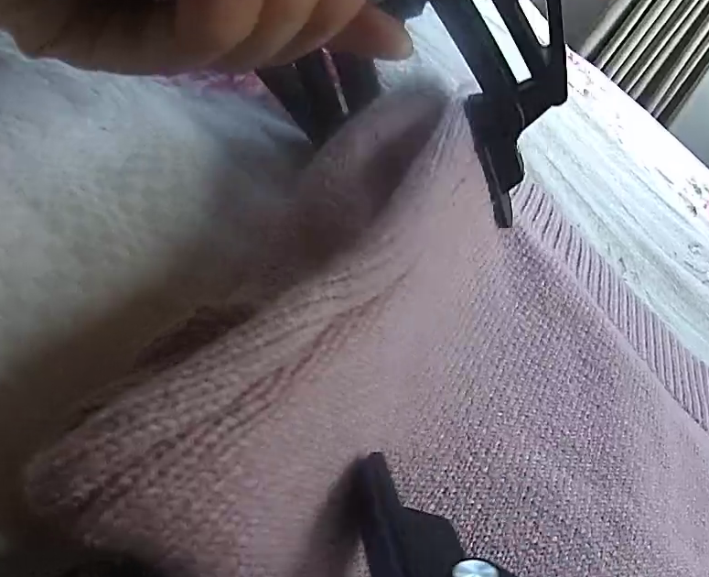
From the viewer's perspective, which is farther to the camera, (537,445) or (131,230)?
(537,445)

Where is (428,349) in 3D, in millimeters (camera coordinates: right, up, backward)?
(22, -18, -166)

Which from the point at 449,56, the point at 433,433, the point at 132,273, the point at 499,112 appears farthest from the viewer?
the point at 449,56

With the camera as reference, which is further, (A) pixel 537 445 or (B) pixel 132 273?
(A) pixel 537 445

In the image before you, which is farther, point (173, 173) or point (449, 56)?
point (449, 56)

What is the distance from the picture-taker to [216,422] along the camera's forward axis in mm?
92

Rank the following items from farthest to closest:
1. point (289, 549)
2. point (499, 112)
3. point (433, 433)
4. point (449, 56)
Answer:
point (449, 56)
point (499, 112)
point (433, 433)
point (289, 549)

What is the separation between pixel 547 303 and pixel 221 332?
16.4cm

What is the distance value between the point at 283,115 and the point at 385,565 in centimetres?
17.0

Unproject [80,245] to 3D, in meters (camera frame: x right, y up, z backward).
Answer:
(-0.064, 0.011, -0.121)

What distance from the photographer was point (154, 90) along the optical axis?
17.3 cm

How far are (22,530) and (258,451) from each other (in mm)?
46

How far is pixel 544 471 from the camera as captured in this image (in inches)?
6.44

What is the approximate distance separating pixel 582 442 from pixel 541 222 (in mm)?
144

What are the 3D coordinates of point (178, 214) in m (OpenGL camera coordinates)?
(-0.047, 0.020, -0.147)

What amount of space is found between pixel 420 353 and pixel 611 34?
1659 mm

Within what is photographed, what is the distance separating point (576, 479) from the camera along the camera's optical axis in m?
0.169

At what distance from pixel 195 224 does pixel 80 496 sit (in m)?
0.087

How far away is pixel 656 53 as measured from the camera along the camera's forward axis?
1394mm

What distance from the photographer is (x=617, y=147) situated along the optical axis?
54.8 cm

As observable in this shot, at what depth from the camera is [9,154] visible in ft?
0.404

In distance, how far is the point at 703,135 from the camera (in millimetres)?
1485

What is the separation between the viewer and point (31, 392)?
9.4 centimetres
